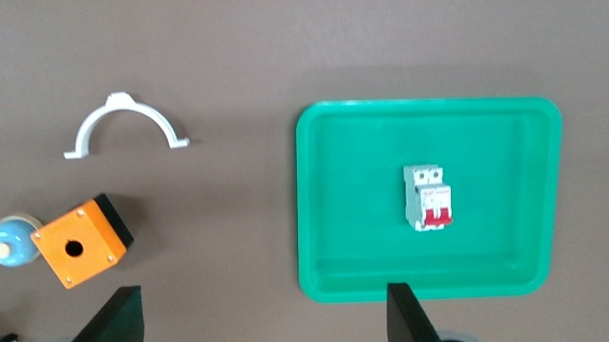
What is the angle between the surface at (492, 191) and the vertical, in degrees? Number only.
90
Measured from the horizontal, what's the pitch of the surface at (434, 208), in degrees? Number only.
9
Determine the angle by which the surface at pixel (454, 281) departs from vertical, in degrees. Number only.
37
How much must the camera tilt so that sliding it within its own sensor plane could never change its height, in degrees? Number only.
14
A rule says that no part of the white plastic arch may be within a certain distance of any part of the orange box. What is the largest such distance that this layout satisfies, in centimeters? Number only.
4.9
